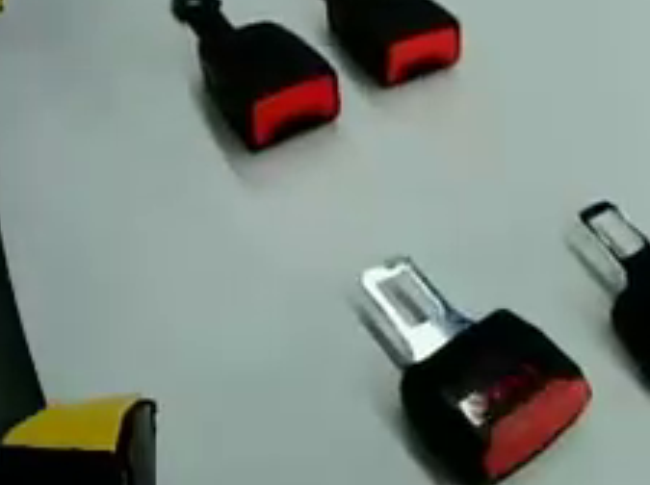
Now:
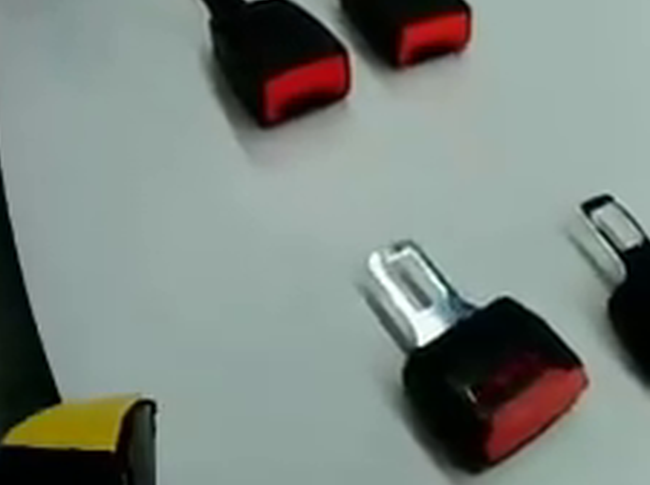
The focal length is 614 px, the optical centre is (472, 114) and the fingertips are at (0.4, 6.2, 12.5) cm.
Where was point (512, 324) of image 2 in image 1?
[511, 337]
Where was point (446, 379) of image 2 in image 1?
[442, 395]
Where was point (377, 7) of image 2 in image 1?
[365, 27]
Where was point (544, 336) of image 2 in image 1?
[544, 347]
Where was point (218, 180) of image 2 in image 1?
[209, 207]
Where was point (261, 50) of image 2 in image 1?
[249, 74]
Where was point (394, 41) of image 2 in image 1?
[383, 60]
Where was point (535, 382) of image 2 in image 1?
[536, 395]
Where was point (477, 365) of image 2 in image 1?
[474, 380]
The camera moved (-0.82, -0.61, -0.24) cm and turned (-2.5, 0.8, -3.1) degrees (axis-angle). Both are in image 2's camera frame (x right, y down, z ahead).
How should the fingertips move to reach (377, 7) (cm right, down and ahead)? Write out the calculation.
Match in image 1: (365, 27)
Lens distortion: small
Without the rotation = (365, 27) rotated by (2.5, -0.8, 3.1) degrees = (361, -7)
Disparity in x = 361 - 377 = -16 px
Pixels from centre = 361 - 472 = -111 px
Depth = (focal length * move right - pixels from centre * move ahead) / disparity = (614 * (-0.82) - (-111) * (-0.24)) / (-16) = (-503.48 - 26.64) / (-16) = -530.12 / (-16) = 33.1 cm
Right of the camera ≈ -5.3 cm
Down from the camera ≈ -5.9 cm
From the fingertips = (right, down, depth) - fingertips = (-5.3, -5.9, 33.1) - (0.4, 6.2, 12.5) = (-5.7, -12.1, 20.6) cm
Would closing now pinch that exact spot? no
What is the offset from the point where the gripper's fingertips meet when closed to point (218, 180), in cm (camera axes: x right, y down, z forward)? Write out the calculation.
Match in image 1: (209, 207)
Lens distortion: noticeable, but triangulation still works here
Without the rotation = (209, 207) rotated by (2.5, -0.8, 3.1) degrees = (196, 166)
Disparity in x = 196 - 218 = -22 px
Pixels from centre = 196 - 472 = -276 px
Depth = (focal length * move right - pixels from centre * move ahead) / disparity = (614 * (-0.82) - (-276) * (-0.24)) / (-22) = (-503.48 - 66.24) / (-22) = -569.72 / (-22) = 25.9 cm
Right of the camera ≈ -11.5 cm
Down from the camera ≈ 3.0 cm
From the fingertips = (right, down, depth) - fingertips = (-11.5, 3.0, 25.9) - (0.4, 6.2, 12.5) = (-11.9, -3.2, 13.4) cm
Would closing now pinch that exact spot? no
